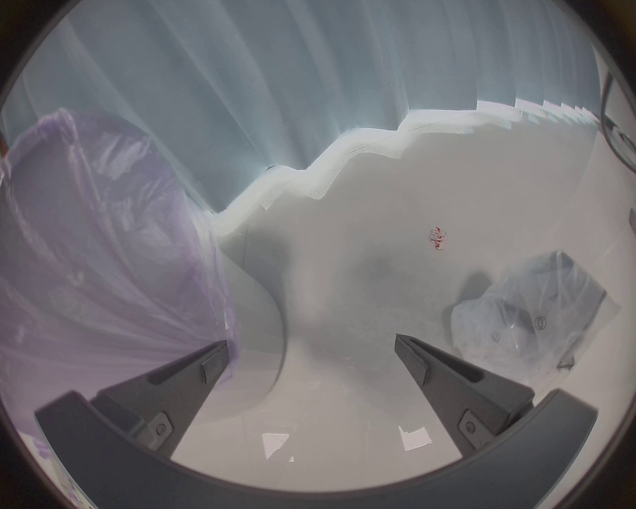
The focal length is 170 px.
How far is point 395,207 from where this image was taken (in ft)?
0.750

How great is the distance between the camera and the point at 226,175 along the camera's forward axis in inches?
12.74

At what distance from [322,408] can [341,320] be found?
91mm

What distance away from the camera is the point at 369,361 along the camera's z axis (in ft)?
0.473

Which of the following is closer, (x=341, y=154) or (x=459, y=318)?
(x=459, y=318)

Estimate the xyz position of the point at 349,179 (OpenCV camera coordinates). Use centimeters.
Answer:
(5.8, -13.4, 30.0)

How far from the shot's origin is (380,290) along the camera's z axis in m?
0.178

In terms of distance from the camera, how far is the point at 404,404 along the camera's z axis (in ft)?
0.364

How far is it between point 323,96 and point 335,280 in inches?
13.96

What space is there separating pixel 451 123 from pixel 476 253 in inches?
14.45

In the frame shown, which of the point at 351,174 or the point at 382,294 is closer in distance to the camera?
the point at 382,294

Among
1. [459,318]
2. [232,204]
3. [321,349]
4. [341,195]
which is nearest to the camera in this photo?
[459,318]

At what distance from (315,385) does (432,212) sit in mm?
245

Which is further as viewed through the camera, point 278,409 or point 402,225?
point 402,225

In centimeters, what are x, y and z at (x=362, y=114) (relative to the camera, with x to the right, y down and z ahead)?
(9.6, -29.9, 30.8)

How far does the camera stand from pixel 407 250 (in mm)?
189

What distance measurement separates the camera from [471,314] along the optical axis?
11.4 centimetres

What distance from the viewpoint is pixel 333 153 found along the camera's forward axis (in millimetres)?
363

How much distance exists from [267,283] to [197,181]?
25.9 cm

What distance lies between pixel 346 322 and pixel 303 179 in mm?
304

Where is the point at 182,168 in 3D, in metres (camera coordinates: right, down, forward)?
(-0.262, -0.168, 0.264)

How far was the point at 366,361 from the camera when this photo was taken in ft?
0.477

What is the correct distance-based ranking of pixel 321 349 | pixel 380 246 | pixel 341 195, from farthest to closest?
1. pixel 341 195
2. pixel 380 246
3. pixel 321 349
